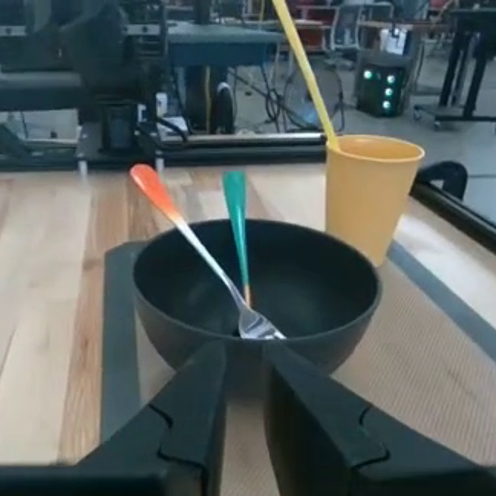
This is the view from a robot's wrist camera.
Q1. What is the separation between the fingertips and the green-handled utensil?
A1. About 0.269 meters

Q2. How far forward is the yellow cup, measured from the fingertips along where the gripper points?
A2. About 0.302 meters

Q3. gripper to the long yellow stick move?? left right up down fwd back
A3. Right: 0.063 meters, then up: 0.092 meters, then forward: 0.313 meters

Q4. which way to nudge the arm for the yellow cup, left or right
A4. Right

